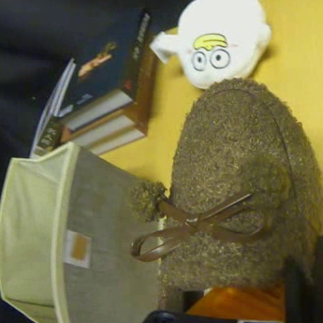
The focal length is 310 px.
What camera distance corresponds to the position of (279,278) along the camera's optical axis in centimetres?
10.5

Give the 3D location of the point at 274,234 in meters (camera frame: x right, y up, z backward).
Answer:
(0.042, -0.034, -0.115)

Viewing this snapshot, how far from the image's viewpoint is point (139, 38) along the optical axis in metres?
0.55

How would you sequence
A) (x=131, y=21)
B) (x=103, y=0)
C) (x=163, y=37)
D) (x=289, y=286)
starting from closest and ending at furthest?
(x=289, y=286) < (x=163, y=37) < (x=131, y=21) < (x=103, y=0)

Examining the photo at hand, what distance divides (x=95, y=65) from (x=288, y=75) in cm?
35.7

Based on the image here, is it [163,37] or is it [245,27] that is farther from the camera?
[163,37]

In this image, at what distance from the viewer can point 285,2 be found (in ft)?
1.67

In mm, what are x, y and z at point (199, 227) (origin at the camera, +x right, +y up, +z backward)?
(14, -32, -128)

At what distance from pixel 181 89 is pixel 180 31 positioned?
13.1 cm

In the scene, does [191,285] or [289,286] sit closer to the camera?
[289,286]

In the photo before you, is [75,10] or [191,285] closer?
[191,285]

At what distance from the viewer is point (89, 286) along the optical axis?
1.028ft

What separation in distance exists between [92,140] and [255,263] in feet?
1.66

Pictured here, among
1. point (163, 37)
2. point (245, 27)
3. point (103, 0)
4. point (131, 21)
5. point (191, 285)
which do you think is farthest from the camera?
point (103, 0)

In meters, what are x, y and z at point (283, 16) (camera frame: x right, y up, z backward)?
(0.211, 0.320, -0.492)

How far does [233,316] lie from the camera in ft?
0.29

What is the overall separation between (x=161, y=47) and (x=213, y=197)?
42.1 cm

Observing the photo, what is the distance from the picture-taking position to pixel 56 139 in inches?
25.70

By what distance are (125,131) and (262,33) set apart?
30.2 cm

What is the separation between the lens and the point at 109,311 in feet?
1.05

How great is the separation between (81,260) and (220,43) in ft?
1.23

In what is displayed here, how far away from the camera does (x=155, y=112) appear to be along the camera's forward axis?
57.7 cm

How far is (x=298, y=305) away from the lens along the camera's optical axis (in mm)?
83
